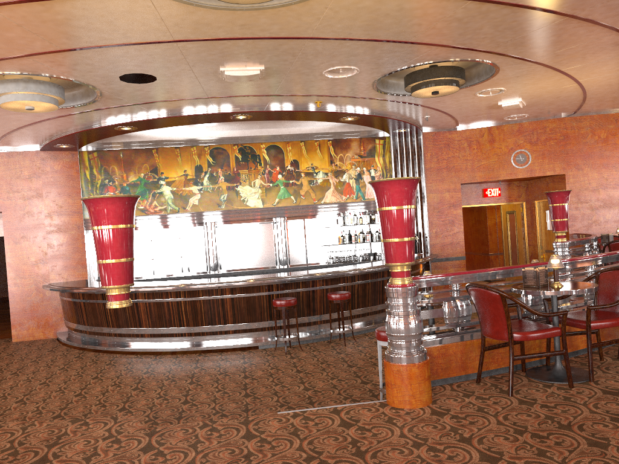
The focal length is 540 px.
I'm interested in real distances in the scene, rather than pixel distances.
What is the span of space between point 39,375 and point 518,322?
6.19 metres

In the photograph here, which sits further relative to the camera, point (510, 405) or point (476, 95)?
point (476, 95)

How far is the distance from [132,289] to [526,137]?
26.3 ft

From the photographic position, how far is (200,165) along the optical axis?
10765 mm

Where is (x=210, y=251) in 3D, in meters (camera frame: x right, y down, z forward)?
(-1.99, 0.23, 10.82)

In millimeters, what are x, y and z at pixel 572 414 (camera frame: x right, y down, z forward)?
(1694, 1128, 3458)

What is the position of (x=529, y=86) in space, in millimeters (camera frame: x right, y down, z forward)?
(3286, -2279, 7994)

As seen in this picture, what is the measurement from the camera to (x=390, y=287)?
3.87 meters

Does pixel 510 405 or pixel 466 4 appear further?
pixel 466 4

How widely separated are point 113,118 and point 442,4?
5.40 meters

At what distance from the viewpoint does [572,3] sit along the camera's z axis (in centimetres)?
492

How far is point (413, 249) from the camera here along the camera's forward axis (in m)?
3.84

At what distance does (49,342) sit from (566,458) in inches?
361

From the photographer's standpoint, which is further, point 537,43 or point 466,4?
point 537,43

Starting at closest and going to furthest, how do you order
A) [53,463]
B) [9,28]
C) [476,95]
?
[53,463] → [9,28] → [476,95]

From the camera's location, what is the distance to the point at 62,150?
10.2 m

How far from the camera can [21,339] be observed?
10063 millimetres

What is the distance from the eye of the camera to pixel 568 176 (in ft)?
34.6

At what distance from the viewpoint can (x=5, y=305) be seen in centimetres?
1747

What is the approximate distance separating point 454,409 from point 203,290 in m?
4.99

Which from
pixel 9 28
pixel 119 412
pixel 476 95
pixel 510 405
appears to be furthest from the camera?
pixel 476 95

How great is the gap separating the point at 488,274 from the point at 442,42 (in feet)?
8.90

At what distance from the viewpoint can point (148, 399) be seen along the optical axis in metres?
5.81
